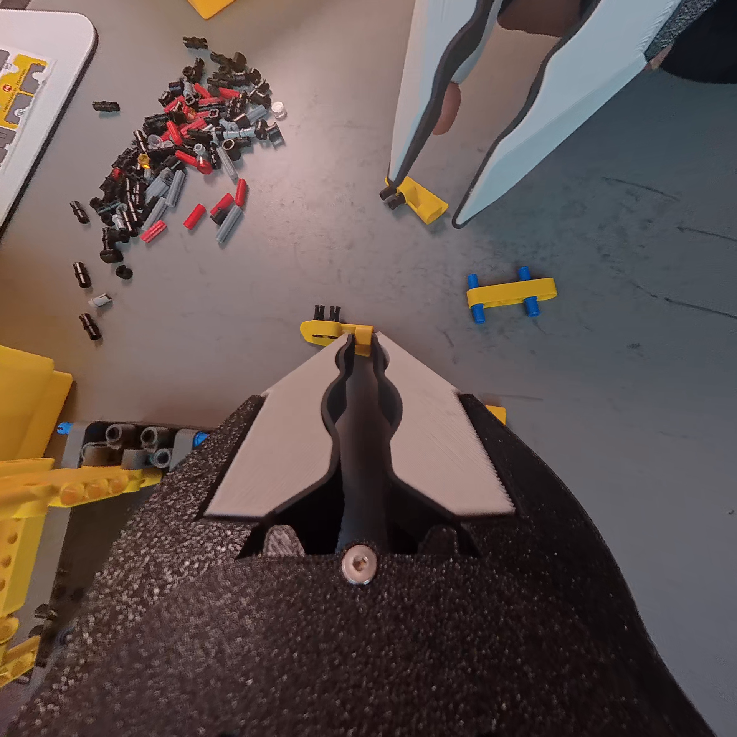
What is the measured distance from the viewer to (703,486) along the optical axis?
0.125 m

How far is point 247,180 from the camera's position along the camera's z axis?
18.5 cm

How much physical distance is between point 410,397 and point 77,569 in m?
0.155

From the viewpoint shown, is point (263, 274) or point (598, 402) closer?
point (598, 402)

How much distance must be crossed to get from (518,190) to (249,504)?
0.612 feet

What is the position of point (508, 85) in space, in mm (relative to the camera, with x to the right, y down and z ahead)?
(79, -160, 174)

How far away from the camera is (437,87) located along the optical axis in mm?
104

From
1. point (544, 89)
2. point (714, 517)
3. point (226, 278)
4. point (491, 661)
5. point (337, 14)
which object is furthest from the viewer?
point (337, 14)

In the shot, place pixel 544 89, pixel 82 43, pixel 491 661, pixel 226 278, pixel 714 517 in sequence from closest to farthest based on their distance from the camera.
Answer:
pixel 491 661
pixel 544 89
pixel 714 517
pixel 226 278
pixel 82 43

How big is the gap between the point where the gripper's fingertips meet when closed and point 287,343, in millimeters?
44

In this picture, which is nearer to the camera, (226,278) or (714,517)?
(714,517)

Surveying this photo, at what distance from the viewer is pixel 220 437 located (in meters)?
0.081

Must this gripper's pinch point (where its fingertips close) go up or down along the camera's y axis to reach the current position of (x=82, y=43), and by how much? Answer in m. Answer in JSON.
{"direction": "up", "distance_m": 0.219}

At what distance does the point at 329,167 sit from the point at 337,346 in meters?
0.123

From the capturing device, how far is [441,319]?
15.4cm

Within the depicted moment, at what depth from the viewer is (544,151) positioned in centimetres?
10.6

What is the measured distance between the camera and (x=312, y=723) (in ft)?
0.122

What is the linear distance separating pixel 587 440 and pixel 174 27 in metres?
0.368

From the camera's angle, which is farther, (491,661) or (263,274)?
(263,274)

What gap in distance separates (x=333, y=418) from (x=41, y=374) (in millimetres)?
143

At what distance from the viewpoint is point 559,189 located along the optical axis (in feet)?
0.520

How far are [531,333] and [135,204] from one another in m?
0.232

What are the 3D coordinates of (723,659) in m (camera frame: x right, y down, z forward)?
(0.130, 0.107, 0.114)

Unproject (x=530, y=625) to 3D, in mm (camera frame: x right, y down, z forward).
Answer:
(24, 38, 45)

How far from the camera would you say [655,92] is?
0.530 ft

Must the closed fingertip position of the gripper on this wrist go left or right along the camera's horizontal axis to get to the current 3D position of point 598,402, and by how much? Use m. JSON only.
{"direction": "right", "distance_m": 0.101}

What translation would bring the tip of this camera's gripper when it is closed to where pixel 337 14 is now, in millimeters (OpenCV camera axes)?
(-20, -216, 49)
